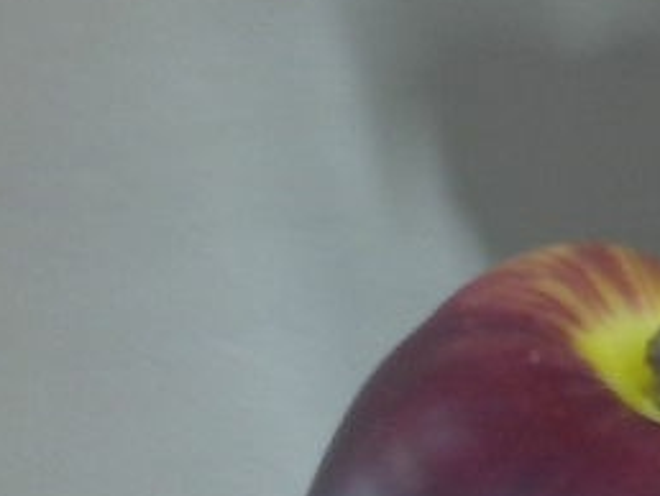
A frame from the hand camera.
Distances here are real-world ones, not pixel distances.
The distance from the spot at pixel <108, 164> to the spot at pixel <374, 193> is 53 millimeters.
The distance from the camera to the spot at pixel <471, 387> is 137 millimeters.
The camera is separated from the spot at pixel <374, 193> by 229 millimeters.
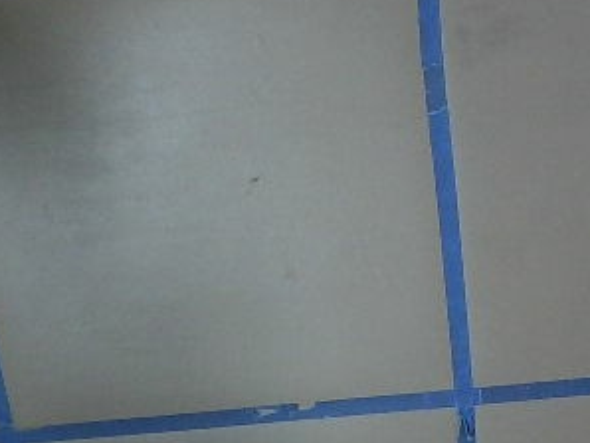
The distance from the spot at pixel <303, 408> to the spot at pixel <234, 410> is 37 millimeters.
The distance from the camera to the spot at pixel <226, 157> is 457 millimeters.
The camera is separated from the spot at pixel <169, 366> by 500 millimeters.
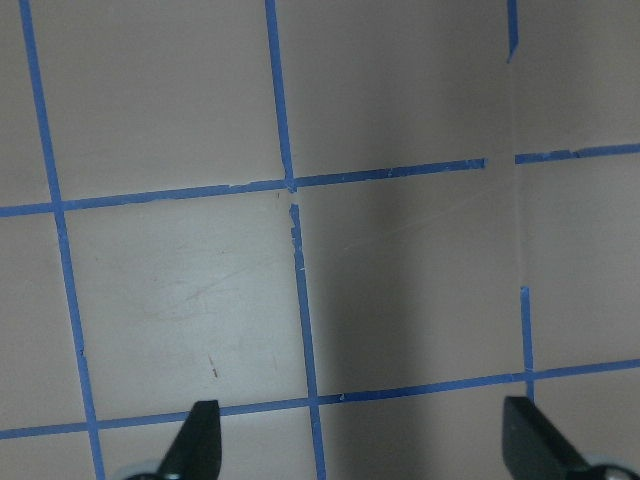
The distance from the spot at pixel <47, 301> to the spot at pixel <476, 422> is 480 millimeters.
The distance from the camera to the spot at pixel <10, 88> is 458 millimeters.
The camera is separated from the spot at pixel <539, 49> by 472 millimeters.
